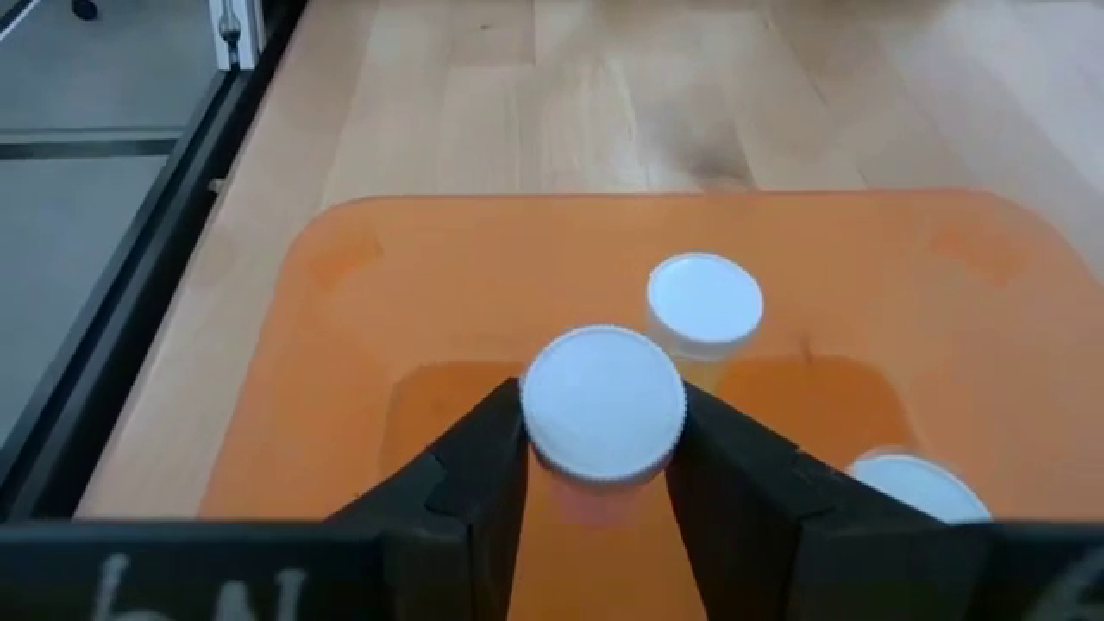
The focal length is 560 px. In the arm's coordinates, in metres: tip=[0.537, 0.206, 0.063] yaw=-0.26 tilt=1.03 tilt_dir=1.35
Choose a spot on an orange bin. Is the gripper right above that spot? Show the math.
Orange bin: at (345, 295)
Going straight down, the gripper lands at: (605, 407)
Gap right in the image ≈ -0.068 m
Gap up in the image ≈ 0.045 m
Image right, in the arm's axes = (cos(yaw), sin(yaw)) = (cos(-0.26), sin(-0.26)) = (0.966, -0.257)
Image up, in the arm's axes = (-sin(yaw), cos(yaw)) = (0.257, 0.966)
Move = gap right * image right + gap up * image up = -0.068 * (0.966, -0.257) + 0.045 * (0.257, 0.966) = (-0.054, 0.061) m
New position = tip + move = (0.537, 0.206) + (-0.054, 0.061) = (0.483, 0.267) m
Length of the move = sqrt((-0.054)^2 + 0.061^2) = 0.081 m
Lined up (within 0.02 m)? 0.081 >= 0.02, so no
